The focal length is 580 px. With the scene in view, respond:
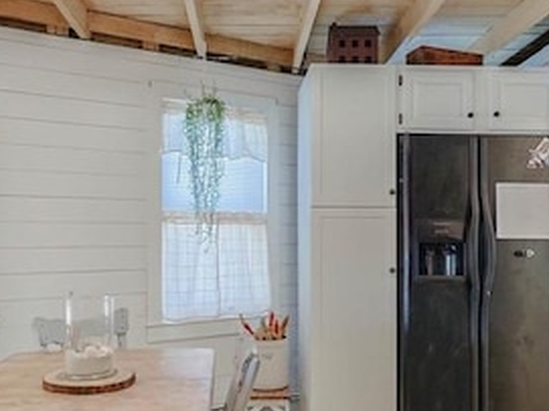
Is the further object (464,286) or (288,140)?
(288,140)

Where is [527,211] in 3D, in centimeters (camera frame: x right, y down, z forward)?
(145, 4, 344)

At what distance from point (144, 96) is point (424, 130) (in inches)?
70.2

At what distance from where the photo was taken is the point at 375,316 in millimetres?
3448

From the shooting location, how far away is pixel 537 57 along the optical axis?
4.03 meters

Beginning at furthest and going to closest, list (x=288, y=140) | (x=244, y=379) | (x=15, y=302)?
1. (x=288, y=140)
2. (x=15, y=302)
3. (x=244, y=379)

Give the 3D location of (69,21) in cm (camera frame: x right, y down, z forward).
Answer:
(-115, -102, 329)

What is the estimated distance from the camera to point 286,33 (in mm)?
3959

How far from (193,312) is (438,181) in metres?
1.79

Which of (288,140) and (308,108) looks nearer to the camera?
(308,108)

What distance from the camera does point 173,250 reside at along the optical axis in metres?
3.88

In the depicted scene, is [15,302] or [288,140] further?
[288,140]

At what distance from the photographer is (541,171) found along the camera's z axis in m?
3.48

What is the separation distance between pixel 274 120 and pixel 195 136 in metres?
0.67

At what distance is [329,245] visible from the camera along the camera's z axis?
3486 mm

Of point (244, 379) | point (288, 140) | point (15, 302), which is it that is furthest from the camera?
point (288, 140)

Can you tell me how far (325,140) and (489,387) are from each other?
172cm

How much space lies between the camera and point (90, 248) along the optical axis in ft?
11.7

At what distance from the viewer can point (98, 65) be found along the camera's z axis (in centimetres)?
370

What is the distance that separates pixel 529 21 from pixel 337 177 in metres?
1.38

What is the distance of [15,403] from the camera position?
5.74 feet

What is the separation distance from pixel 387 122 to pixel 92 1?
1867 millimetres

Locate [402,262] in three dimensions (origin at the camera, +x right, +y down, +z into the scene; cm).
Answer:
(75, 34, 346)
